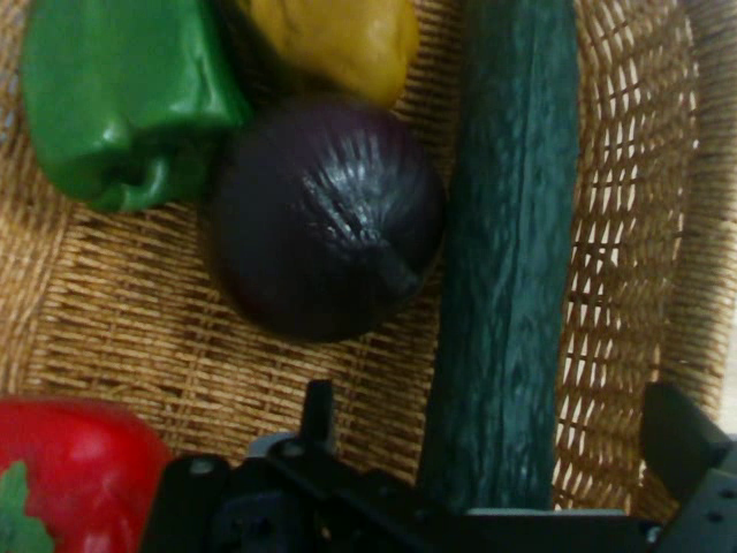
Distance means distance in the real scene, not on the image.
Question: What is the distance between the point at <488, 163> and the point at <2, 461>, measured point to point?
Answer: Around 6.3 inches

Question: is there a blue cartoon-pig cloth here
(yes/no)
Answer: No

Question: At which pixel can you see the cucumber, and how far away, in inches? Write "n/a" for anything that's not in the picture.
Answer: <507, 255>, 7.8 inches

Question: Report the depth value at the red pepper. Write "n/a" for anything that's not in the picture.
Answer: Around 7.6 inches

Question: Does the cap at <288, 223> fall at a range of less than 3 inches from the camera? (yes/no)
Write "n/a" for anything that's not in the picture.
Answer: n/a

